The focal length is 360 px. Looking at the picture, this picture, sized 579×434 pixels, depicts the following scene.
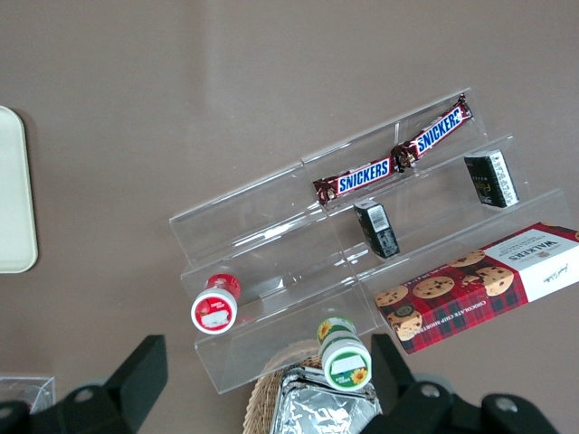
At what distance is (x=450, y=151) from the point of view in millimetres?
578

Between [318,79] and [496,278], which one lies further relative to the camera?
[318,79]

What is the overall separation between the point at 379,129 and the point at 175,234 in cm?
36.7

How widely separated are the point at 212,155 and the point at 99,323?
0.330 meters

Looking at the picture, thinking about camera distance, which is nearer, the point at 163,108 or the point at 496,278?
the point at 496,278

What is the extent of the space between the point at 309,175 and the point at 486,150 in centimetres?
25.2

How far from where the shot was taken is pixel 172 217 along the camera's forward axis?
0.569 metres

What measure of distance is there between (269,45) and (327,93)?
4.47 inches

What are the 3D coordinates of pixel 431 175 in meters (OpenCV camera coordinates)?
(0.226, -0.064, 0.593)

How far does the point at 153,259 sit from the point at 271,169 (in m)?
0.240

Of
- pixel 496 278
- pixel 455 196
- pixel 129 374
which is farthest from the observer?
pixel 455 196

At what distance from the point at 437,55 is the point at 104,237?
1.956 ft

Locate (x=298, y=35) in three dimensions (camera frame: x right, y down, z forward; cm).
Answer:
(0.5, -27.1, 54.5)

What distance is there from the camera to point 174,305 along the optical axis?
1.942ft

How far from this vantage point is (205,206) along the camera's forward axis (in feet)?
1.867

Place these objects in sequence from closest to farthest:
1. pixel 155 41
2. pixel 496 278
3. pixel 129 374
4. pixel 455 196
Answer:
pixel 129 374, pixel 496 278, pixel 155 41, pixel 455 196

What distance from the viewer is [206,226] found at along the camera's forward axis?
574mm

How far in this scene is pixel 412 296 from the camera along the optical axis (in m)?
0.404

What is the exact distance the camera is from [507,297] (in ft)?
1.221

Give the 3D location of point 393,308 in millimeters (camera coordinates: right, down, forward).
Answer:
(110, 106, 401)

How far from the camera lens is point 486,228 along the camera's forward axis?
0.487 m

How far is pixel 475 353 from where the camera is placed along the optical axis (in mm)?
634

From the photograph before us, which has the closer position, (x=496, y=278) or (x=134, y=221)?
(x=496, y=278)
